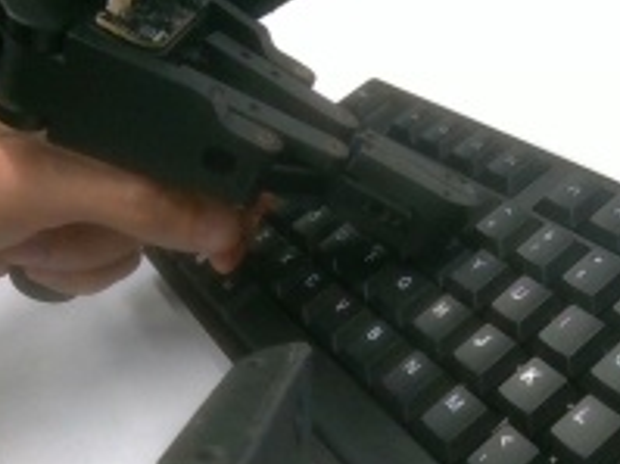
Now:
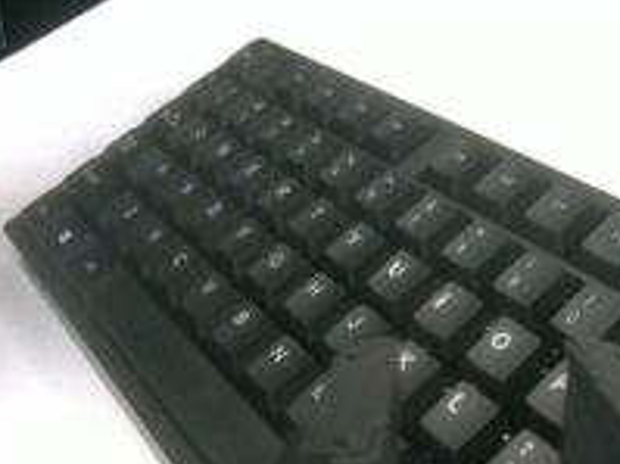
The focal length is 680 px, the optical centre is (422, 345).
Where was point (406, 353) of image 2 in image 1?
[532, 369]
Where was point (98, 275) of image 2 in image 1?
[235, 294]
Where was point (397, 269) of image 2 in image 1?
[520, 292]
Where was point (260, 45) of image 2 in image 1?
[374, 85]
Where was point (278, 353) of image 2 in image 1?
[412, 366]
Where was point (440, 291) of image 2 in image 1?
[563, 313]
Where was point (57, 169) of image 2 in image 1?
hidden
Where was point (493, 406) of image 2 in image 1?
out of view
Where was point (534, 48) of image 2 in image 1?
out of view
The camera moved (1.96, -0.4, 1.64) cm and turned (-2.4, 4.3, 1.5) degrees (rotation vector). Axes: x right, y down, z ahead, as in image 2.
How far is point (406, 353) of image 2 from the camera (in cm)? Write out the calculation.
In image 1: (532, 369)
Lens distortion: small
Corrected for the turn = (532, 369) rotated by (2.4, -4.3, -1.5) degrees = (480, 338)
Parallax in x = 480 - 406 = 74 px
Pixels from centre = 480 - 422 = 58 px
Depth = (focal length * move right - pixels from centre * move ahead) / parallax = (680 * 1.96 - 58 * 1.64) / 74 = (1332.8 - 95.12) / 74 = 1237.68 / 74 = 16.7 cm
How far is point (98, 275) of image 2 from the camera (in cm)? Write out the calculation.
In image 1: (235, 294)
Lens distortion: small
Corrected for the turn = (235, 294) rotated by (2.4, -4.3, -1.5) degrees = (176, 269)
Parallax in x = 176 - 98 = 78 px
Pixels from centre = 176 - 422 = -246 px
Depth = (focal length * move right - pixels from centre * move ahead) / parallax = (680 * 1.96 - (-246) * 1.64) / 78 = (1332.8 - (-403.44)) / 78 = 1736.24 / 78 = 22.3 cm
